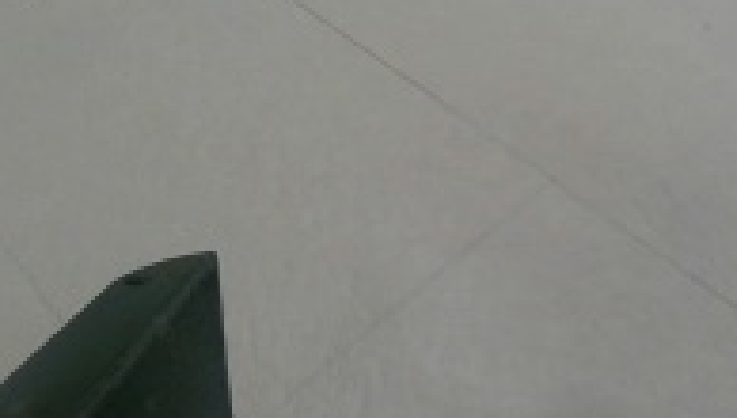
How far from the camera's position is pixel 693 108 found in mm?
181

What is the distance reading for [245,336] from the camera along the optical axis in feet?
0.54

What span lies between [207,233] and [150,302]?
97mm

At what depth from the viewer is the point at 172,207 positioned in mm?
188

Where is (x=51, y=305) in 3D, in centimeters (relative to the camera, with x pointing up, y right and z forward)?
(-2.0, -6.4, 17.6)

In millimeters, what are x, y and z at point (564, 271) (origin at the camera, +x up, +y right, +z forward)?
(-12, 39, 160)

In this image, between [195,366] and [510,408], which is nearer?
[195,366]

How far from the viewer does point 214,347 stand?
95 millimetres

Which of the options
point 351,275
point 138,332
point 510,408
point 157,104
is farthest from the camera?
point 157,104

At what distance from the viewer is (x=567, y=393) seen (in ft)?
0.47

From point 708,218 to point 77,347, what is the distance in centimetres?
12.8

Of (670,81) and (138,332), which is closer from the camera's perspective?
(138,332)

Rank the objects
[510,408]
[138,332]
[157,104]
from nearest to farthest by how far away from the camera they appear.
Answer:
[138,332] → [510,408] → [157,104]

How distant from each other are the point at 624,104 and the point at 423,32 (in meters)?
0.06

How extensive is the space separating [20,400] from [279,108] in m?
0.14

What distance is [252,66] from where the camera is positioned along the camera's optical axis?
0.21 m

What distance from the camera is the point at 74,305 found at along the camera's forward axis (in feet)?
0.57

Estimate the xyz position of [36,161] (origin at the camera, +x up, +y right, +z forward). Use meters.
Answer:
(0.011, -0.077, 0.204)

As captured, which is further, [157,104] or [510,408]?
[157,104]

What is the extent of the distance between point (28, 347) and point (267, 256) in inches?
1.97

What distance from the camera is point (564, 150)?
0.18m

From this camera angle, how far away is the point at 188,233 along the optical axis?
0.598 ft

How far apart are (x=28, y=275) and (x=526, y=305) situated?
10.5 centimetres
